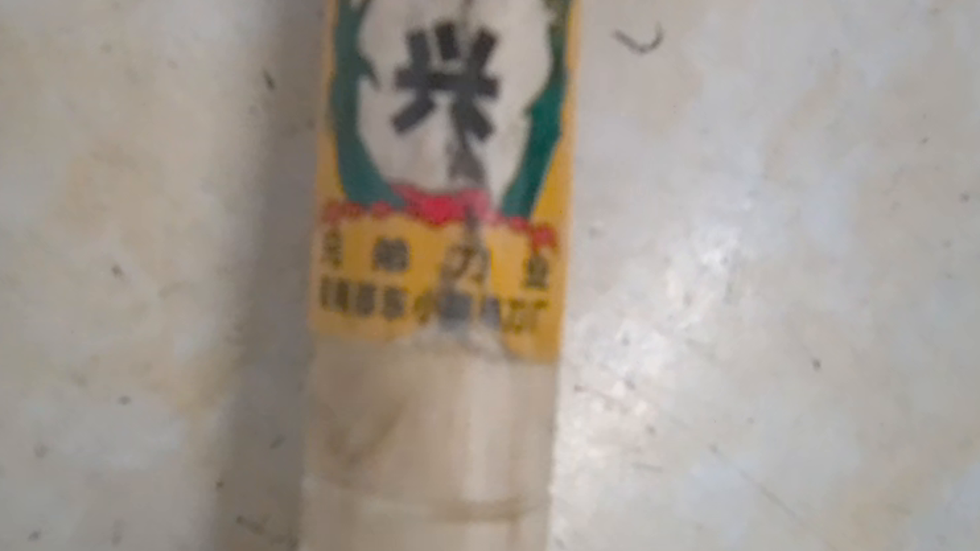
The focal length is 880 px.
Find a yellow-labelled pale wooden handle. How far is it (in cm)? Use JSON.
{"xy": [445, 134], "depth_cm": 7.1}
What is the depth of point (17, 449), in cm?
8.4
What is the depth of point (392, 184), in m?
0.071
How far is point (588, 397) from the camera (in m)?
0.096
